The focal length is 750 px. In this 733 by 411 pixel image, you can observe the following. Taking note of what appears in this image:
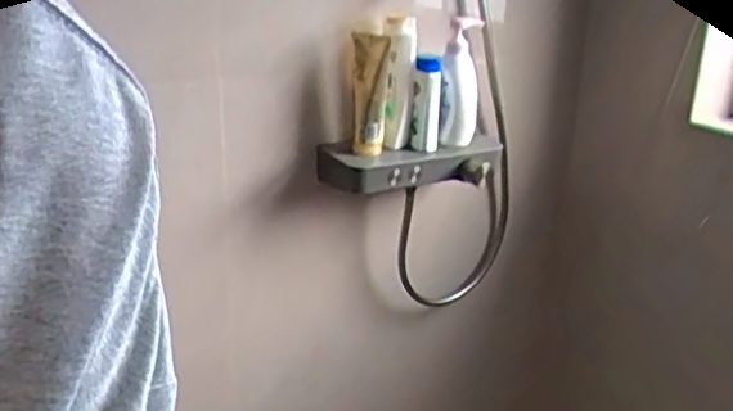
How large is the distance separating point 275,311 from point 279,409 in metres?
0.29

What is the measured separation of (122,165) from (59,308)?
0.151 ft

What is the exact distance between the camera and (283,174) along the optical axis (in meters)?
1.25

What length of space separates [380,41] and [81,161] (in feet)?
3.18

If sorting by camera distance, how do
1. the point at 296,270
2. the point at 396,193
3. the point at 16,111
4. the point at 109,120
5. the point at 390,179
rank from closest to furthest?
1. the point at 16,111
2. the point at 109,120
3. the point at 390,179
4. the point at 396,193
5. the point at 296,270

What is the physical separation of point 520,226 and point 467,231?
286mm

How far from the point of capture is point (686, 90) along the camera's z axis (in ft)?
4.70

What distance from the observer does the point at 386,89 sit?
3.880ft

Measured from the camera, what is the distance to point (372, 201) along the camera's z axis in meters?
1.38

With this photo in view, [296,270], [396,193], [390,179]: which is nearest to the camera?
[390,179]

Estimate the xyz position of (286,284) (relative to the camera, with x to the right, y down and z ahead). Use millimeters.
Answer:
(-163, 161, 1517)

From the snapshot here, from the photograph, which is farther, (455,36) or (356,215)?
(356,215)

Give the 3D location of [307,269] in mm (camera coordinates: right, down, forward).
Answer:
(-117, 127, 1494)

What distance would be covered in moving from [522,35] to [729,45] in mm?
520

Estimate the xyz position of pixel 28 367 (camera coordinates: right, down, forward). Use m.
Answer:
(-0.094, 0.045, 0.207)

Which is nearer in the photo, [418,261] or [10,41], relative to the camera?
[10,41]

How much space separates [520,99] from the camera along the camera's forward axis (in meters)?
1.67

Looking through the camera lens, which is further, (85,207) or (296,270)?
(296,270)

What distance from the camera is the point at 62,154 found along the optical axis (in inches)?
8.26

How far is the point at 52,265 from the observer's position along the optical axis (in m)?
0.21

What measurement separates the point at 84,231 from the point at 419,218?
113.1cm

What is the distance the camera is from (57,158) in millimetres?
209

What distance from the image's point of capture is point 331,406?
1.82 m
